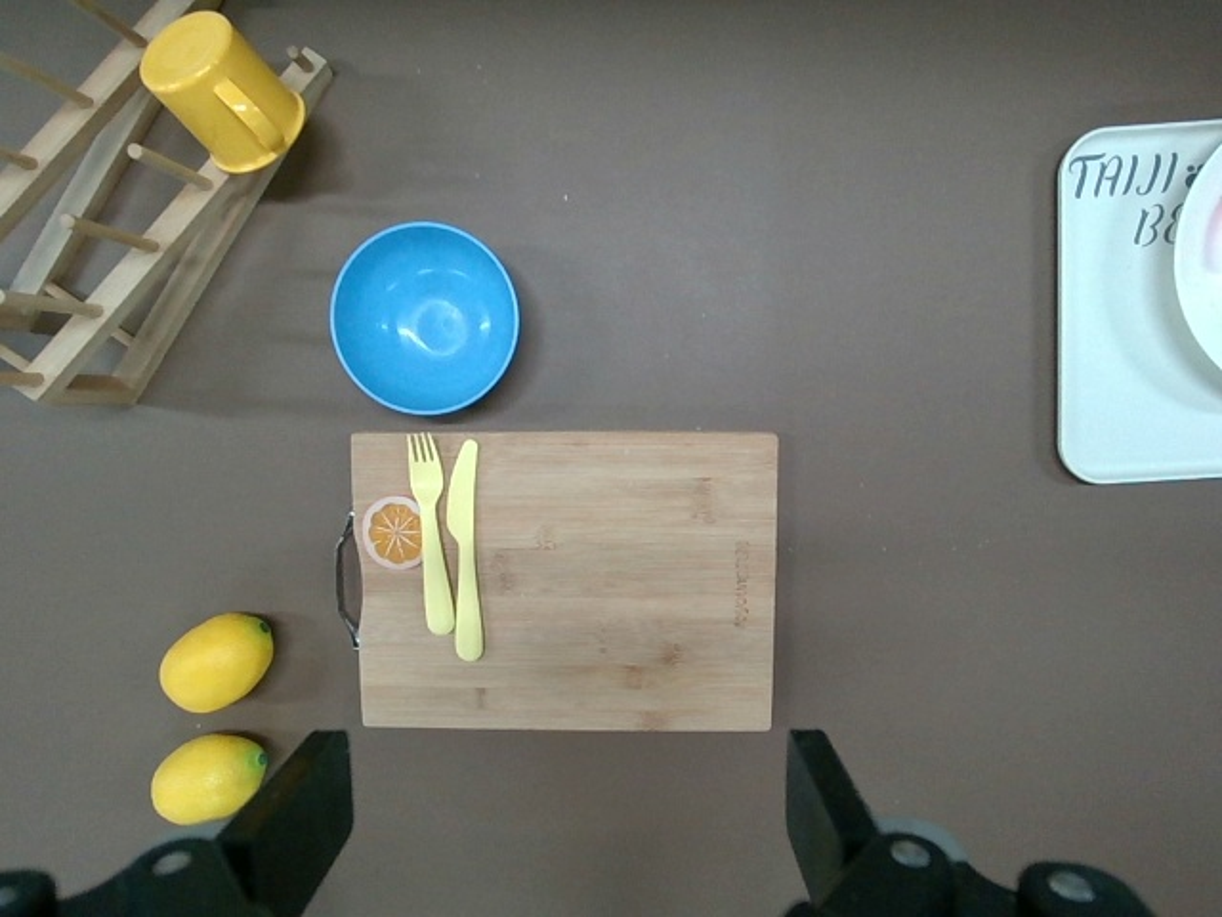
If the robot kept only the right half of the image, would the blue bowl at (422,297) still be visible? No
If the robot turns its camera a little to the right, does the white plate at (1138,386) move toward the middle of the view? Yes
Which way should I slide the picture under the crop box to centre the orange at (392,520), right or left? Right
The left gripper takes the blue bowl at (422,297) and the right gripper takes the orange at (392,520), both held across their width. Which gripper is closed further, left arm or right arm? Right arm
